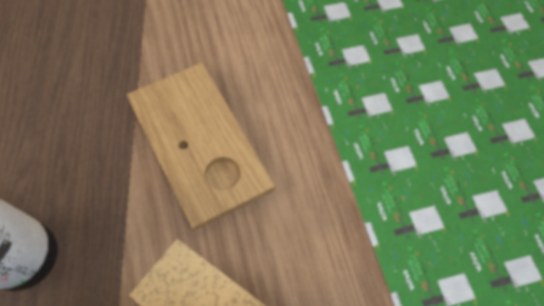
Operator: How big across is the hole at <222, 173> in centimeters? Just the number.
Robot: 2.4
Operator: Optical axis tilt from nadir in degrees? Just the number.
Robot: 26
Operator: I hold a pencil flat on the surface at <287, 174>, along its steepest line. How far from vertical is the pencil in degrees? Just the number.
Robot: 90
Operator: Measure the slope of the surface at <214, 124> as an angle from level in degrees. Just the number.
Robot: 0
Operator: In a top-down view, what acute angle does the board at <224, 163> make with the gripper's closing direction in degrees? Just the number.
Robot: 61
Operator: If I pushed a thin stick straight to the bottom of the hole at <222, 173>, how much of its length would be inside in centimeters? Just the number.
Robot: 0.8
